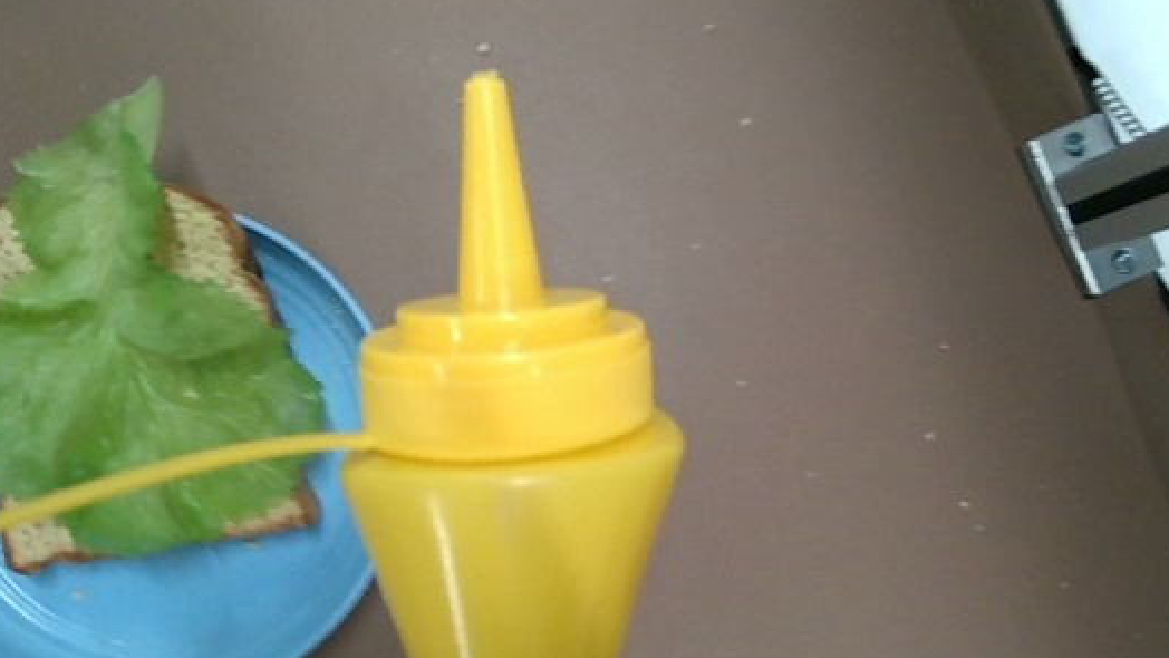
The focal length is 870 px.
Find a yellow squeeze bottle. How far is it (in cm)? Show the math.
Position in the image: (514, 471)
Opposite edges: (350, 456), (651, 537)
Size in pixels = √((651 − 350)² + (537 − 456)²) = 312 px
Actual size ≈ 3.9 cm
Depth = focal length × actual size ÷ size in pixels = 870 × 3.9 ÷ 312 = 10.9 cm
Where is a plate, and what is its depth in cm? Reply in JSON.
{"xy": [181, 627], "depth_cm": 34.7}
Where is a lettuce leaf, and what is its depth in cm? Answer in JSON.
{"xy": [108, 364], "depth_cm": 31.0}
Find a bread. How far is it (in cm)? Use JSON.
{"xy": [206, 246], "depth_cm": 32.0}
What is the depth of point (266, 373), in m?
0.324
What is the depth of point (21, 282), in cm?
30.0
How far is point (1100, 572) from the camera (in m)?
0.405
